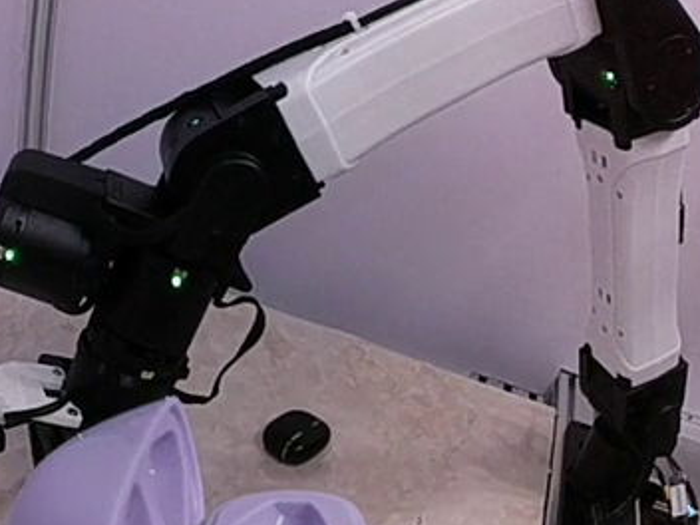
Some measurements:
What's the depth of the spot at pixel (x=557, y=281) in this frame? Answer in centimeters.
75.7 centimeters
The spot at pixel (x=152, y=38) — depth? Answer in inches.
31.5 inches
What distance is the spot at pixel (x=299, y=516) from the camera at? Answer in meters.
0.088 meters
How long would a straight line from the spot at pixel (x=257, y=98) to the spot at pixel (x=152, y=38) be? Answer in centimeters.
56.3 centimeters
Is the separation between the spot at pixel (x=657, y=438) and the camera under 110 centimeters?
Yep
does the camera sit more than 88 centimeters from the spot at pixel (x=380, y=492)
Nope
